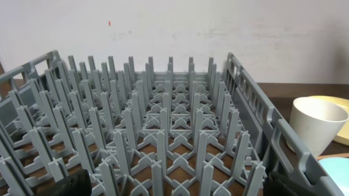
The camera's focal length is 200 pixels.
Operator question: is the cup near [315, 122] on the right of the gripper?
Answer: yes
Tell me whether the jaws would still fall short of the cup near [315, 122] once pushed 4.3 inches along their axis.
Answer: yes
